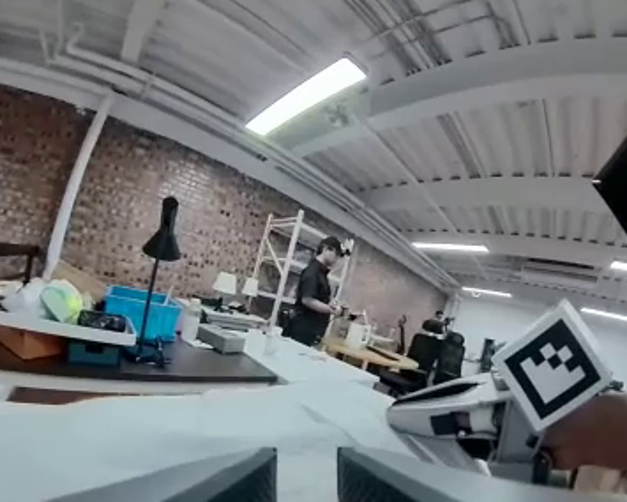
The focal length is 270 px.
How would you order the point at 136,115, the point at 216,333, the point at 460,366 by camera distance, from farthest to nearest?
the point at 460,366 > the point at 136,115 > the point at 216,333

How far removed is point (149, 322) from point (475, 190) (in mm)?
3468

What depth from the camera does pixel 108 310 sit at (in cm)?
81.6

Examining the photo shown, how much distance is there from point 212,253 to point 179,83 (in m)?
1.896

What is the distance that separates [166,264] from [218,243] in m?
0.628

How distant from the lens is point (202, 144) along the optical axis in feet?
9.422

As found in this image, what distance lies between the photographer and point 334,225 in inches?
165.82

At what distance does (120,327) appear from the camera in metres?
0.620

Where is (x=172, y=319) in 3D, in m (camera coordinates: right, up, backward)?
(-0.571, -0.254, -0.971)

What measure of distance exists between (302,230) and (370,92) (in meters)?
1.561

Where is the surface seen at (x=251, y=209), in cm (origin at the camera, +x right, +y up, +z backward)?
(-74.9, 52.3, -329.8)

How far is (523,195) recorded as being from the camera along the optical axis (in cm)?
257.9

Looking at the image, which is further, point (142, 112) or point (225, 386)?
point (142, 112)

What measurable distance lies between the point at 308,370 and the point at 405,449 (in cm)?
93.2

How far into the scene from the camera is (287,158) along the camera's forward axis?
3140 mm

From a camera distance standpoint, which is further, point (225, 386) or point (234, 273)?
point (234, 273)

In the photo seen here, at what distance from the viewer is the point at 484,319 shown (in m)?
4.995

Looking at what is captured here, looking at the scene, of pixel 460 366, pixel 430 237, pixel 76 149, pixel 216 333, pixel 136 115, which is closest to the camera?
pixel 216 333

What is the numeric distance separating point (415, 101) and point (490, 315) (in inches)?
190.37

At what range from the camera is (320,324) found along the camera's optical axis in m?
2.114

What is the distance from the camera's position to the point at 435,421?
0.614 ft

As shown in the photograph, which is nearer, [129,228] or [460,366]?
[129,228]

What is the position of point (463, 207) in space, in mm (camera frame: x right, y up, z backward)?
(2191, 708, -3769)
